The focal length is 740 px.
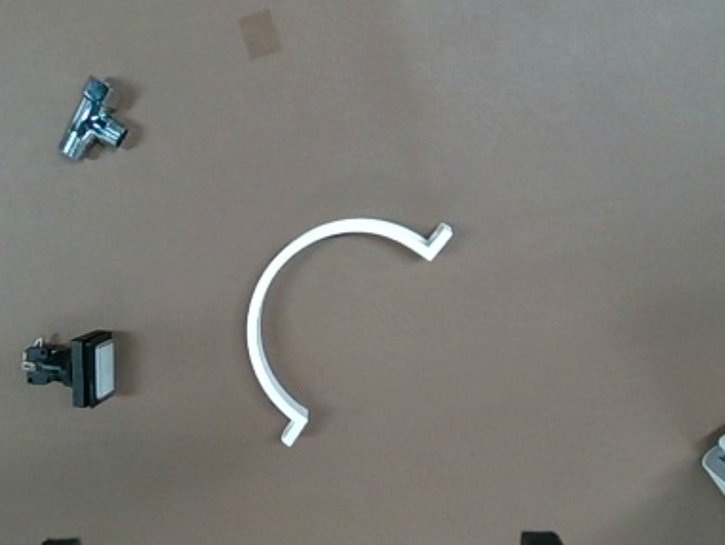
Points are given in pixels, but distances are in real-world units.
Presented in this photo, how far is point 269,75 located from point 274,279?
0.482 feet

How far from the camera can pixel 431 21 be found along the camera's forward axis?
524 mm

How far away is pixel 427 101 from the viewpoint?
53.1 centimetres

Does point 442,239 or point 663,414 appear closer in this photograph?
point 442,239

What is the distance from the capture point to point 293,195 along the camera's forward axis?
1.765 feet

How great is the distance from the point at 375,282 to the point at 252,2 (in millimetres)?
219

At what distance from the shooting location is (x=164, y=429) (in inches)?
22.05

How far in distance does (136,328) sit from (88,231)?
79 millimetres

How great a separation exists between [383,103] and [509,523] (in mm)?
336

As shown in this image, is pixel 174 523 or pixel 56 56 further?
pixel 174 523

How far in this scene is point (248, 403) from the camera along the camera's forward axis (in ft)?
1.83

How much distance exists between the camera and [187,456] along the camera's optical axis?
22.18 inches

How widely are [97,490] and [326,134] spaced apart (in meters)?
0.32

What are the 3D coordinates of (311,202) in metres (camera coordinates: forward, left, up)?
(0.539, 0.038, 0.051)

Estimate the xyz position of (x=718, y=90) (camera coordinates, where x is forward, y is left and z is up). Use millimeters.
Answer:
(536, -258, 132)

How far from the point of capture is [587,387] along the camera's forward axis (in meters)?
0.56

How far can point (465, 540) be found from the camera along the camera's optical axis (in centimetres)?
58.0

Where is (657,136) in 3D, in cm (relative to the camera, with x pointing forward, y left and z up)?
(54.0, -21.5, 10.0)

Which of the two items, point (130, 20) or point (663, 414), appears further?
point (663, 414)

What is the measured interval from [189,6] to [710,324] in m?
0.45

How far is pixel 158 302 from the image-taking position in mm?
546
